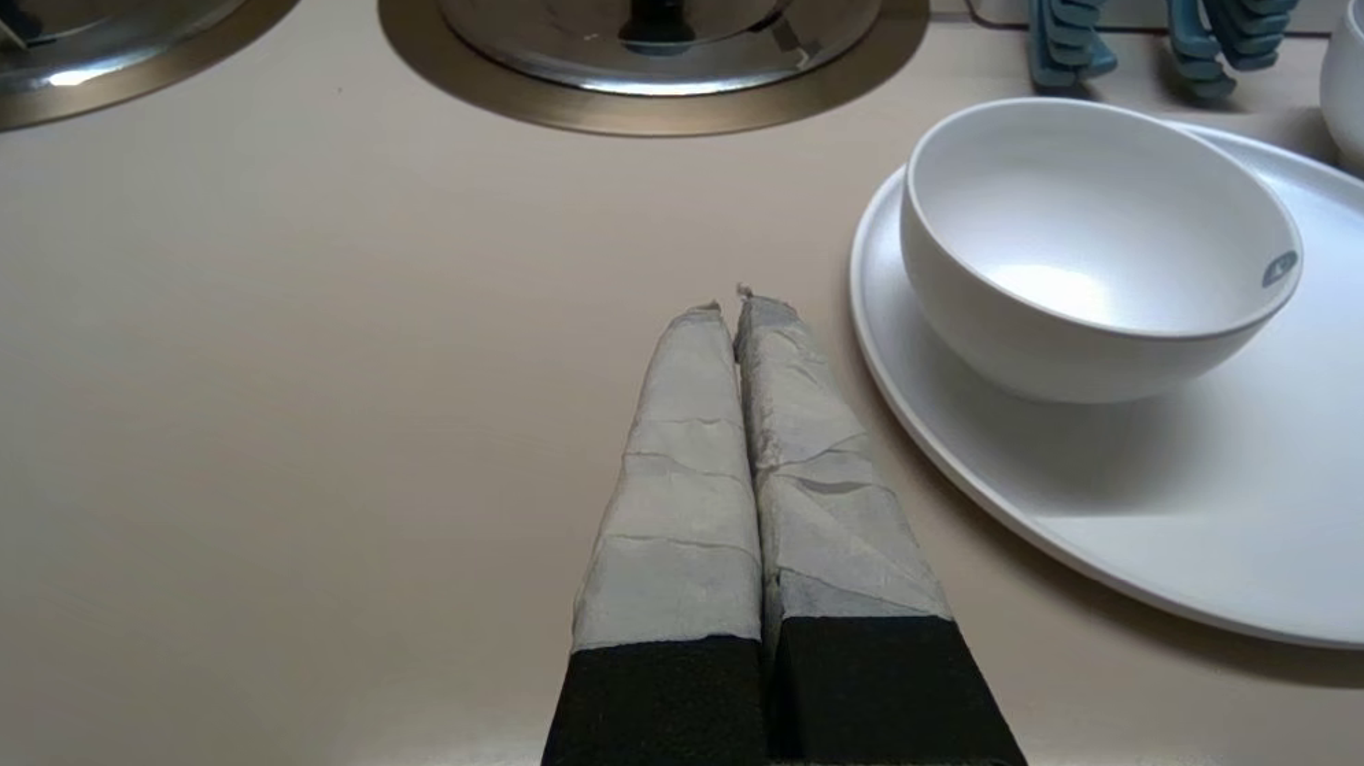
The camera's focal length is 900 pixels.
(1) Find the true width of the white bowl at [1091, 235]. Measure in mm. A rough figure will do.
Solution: 115 mm
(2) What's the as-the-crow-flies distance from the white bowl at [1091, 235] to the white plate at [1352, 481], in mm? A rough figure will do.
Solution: 115 mm
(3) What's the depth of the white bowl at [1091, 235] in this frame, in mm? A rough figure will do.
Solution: 323 mm
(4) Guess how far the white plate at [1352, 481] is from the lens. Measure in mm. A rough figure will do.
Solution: 288 mm
